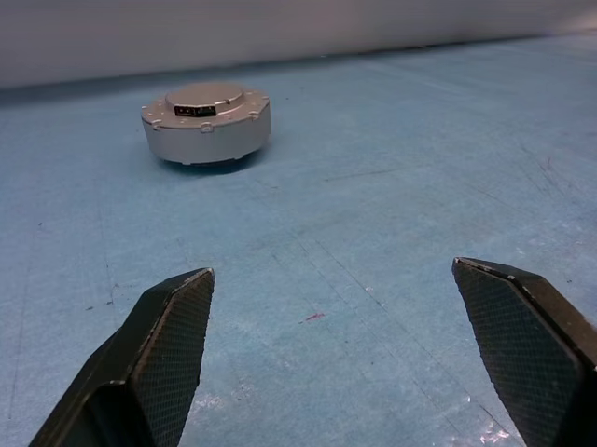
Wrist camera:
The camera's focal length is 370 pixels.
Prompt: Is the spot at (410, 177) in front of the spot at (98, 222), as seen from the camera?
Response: No

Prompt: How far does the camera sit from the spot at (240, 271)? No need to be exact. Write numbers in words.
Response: Eighteen centimetres

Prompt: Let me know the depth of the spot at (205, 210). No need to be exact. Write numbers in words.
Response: Twenty-two centimetres

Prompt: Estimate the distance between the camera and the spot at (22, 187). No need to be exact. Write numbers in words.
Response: Twenty-five centimetres

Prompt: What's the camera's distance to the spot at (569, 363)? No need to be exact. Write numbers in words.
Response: Six centimetres

